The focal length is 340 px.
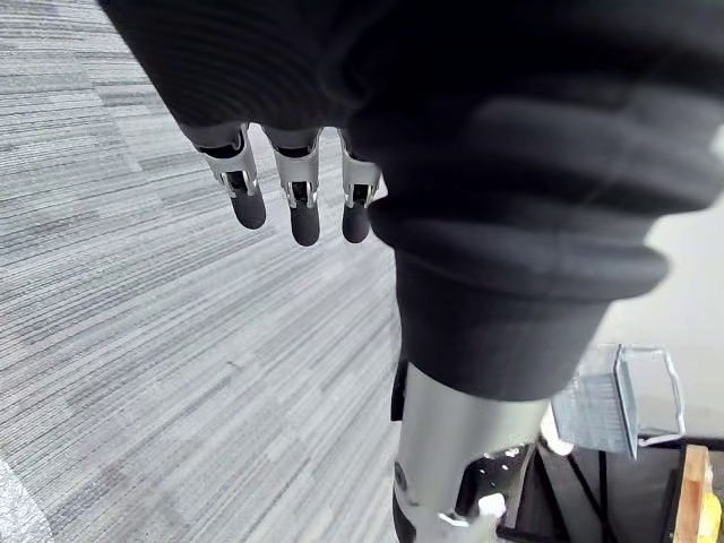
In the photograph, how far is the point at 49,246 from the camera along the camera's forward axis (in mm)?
541

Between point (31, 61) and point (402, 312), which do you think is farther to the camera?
point (31, 61)

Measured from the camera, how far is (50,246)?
1.776 ft

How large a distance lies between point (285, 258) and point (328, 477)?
56.4 cm

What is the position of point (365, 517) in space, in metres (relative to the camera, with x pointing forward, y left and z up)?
(0.929, 0.014, -0.634)

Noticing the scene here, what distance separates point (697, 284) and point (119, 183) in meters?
1.96

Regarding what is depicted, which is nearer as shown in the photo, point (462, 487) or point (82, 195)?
point (462, 487)

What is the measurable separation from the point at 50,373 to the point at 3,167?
32.3cm

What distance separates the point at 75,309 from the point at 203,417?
11.43 inches

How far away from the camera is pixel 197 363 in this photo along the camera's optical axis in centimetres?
67.6

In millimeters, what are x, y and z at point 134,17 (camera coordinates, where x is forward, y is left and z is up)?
(63, 44, 50)

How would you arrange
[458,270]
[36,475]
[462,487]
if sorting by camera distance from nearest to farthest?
[458,270], [462,487], [36,475]

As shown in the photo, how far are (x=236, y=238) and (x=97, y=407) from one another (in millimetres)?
406

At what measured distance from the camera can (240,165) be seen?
136mm

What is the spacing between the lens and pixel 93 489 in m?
0.53

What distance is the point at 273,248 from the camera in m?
0.85

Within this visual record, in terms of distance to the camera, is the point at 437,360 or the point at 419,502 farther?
the point at 419,502

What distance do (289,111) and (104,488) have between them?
0.71 m

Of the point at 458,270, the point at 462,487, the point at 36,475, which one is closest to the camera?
the point at 458,270

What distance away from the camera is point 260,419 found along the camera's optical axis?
0.75 meters

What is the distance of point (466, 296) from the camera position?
6.5cm

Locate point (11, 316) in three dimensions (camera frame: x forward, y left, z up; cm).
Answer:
(49.5, 52.7, -4.7)

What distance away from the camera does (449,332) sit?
70 mm
